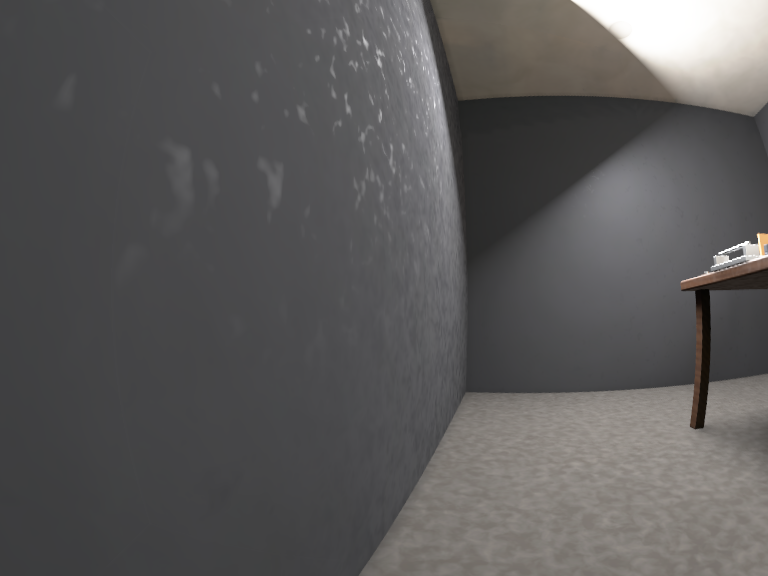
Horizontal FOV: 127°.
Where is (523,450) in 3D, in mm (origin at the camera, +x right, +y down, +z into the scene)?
(578, 673, 1252)

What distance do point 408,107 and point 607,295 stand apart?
223.8cm

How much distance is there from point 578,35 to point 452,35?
966 mm

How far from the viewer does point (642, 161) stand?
7.526ft

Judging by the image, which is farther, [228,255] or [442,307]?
[442,307]

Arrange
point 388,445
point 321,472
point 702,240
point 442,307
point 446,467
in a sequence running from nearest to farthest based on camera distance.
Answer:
1. point 321,472
2. point 388,445
3. point 446,467
4. point 442,307
5. point 702,240

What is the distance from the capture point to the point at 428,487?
38.33 inches

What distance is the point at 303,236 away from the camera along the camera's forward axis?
421 millimetres

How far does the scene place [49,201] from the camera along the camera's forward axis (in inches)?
5.18

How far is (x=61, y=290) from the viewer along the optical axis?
14.3 cm

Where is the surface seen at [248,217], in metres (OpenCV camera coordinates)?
(-0.134, -0.070, 0.320)

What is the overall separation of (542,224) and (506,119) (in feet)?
3.379

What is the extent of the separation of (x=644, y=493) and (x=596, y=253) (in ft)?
6.908

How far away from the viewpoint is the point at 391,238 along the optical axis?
0.773 metres

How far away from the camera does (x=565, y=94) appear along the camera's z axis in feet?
8.357

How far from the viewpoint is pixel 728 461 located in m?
0.688

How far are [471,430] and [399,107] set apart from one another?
1457mm

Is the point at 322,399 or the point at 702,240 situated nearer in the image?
the point at 322,399

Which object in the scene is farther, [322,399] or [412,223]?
[412,223]

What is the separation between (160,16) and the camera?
0.180 m

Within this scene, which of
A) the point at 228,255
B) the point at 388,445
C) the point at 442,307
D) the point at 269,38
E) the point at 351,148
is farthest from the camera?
the point at 442,307

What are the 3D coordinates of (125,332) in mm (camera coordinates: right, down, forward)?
(-176, 30, 189)

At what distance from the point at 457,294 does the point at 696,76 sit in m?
2.986
